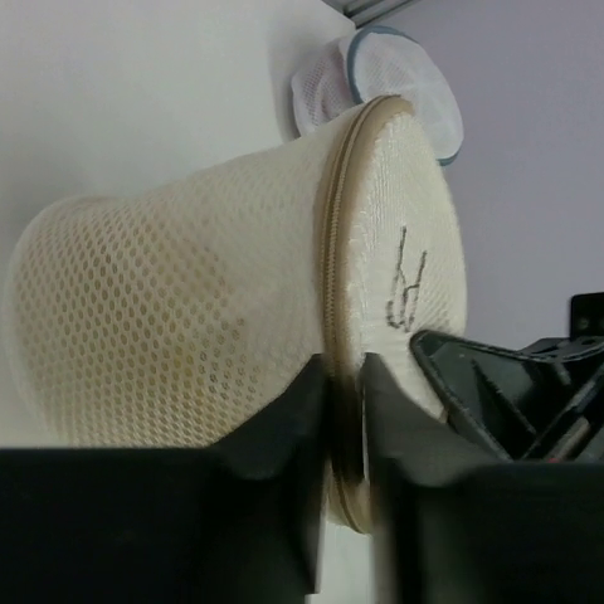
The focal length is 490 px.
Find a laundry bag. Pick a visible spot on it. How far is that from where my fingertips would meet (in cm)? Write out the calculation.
Where the fingertips would meet: at (344, 366), depth: about 14.9 cm
Laundry bag: at (375, 62), depth: about 48.9 cm
Forward = object depth - fingertip depth = 48.9 - 14.9 = 34.0 cm
Right of the fingertips: about 3.3 cm
Down from the fingertips: about -26.0 cm
Straight-line distance = sqrt(forward^2 + right^2 + down^2) = sqrt(34.0^2 + 3.3^2 + (-26.0)^2) = 42.9 cm
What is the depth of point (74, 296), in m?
0.176
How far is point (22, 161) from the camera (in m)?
0.288
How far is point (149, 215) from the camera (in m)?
0.174
